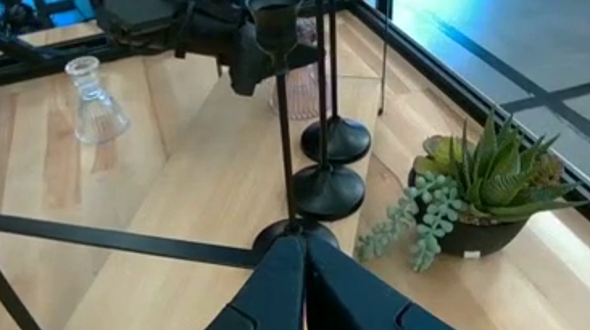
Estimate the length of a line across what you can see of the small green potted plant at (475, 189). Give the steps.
Physical size ~ 15.5 cm
Edges: (372, 229), (556, 159)
Size in pixels = sqrt((556 - 372)**2 + (229 - 159)**2) = 197 px
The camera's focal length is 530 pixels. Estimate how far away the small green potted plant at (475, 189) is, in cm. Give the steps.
Depth = focal length * physical size / size in pixels = 530 * 15.5 / 197 = 41.7 cm
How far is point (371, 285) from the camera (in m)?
0.081
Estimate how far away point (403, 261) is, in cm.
45.6
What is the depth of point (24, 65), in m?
0.803
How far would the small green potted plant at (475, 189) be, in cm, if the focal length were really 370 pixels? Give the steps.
Depth = focal length * physical size / size in pixels = 370 * 15.5 / 197 = 29.1 cm
